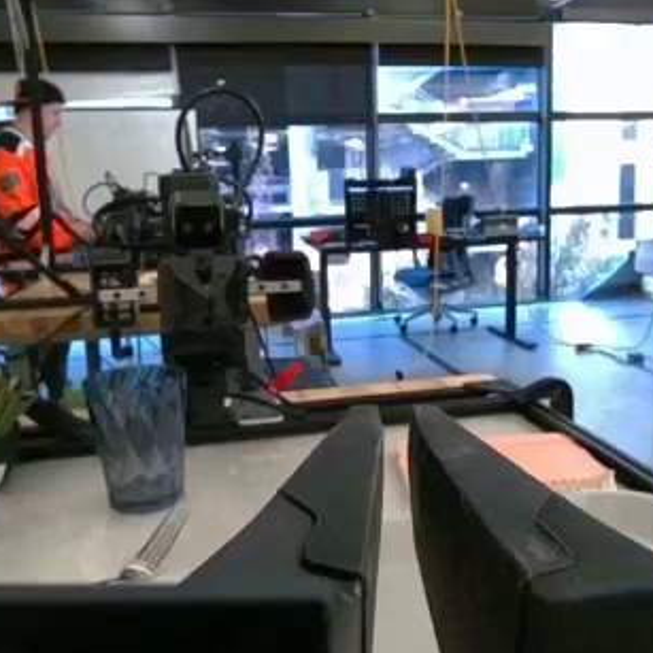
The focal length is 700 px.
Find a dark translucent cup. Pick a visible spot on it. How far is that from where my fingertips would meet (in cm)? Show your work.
Where the fingertips would meet: pixel (409, 447), depth ≈ 10.9 cm
Dark translucent cup: pixel (135, 394), depth ≈ 57.1 cm
Forward = object depth - fingertip depth = 57.1 - 10.9 = 46.2 cm
Right of the fingertips ≈ -18.1 cm
Down from the fingertips ≈ 3.5 cm
Straight-line distance = √(forward² + right² + down²) = √(46.2² + (-18.1)² + 3.5²) = 49.7 cm
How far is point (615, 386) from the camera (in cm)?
335.4
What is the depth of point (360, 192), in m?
3.747
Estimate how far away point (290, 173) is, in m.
4.504
